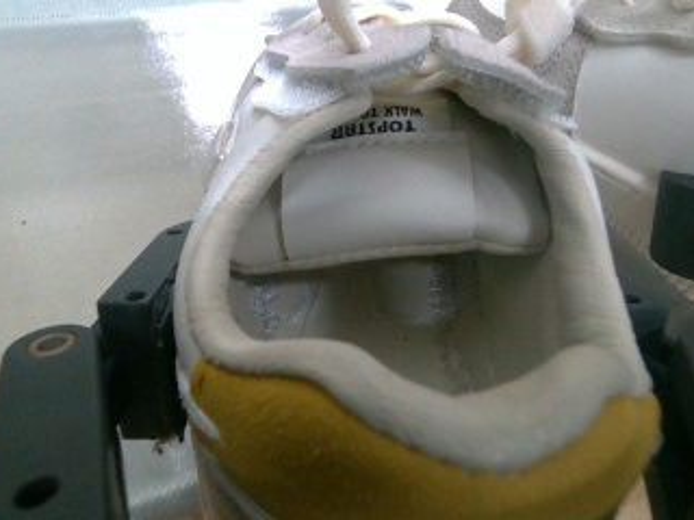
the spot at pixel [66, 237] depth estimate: 16 cm
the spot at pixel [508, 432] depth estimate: 5 cm
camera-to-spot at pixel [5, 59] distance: 23 cm
